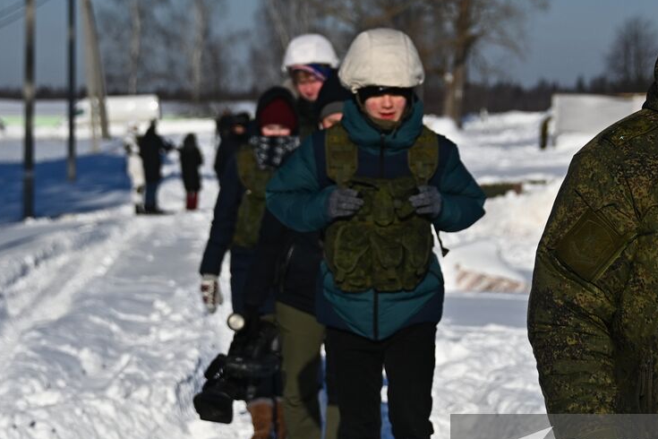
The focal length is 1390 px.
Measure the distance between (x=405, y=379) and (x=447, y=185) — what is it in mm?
675

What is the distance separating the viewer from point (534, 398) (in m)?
7.52

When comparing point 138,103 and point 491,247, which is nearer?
point 491,247

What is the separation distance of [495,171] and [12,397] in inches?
926

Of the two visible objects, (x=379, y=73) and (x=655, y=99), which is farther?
(x=379, y=73)

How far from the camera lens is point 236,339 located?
6642 mm

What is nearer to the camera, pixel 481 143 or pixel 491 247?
pixel 491 247

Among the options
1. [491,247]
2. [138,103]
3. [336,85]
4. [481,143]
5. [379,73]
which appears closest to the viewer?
[379,73]

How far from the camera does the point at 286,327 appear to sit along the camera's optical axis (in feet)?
19.3

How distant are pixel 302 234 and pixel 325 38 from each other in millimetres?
1319

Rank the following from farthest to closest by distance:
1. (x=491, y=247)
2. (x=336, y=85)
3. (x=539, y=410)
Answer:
(x=491, y=247) > (x=539, y=410) > (x=336, y=85)

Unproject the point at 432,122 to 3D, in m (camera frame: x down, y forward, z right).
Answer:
(-3.41, 48.67, 3.65)

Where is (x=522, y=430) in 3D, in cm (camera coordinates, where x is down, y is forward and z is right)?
(103, 682, 95)

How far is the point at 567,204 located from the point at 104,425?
17.3 ft

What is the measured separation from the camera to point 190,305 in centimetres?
1254

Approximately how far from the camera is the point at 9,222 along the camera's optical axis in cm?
2530

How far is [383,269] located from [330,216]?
9.7 inches

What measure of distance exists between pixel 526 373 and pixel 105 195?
2635cm

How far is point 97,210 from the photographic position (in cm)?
2873

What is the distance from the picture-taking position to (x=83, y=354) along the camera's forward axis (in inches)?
391

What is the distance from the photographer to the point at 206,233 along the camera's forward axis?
21.0m

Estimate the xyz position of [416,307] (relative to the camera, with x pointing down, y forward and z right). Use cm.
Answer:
(29, 463, 29)

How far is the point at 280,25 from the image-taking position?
75369mm
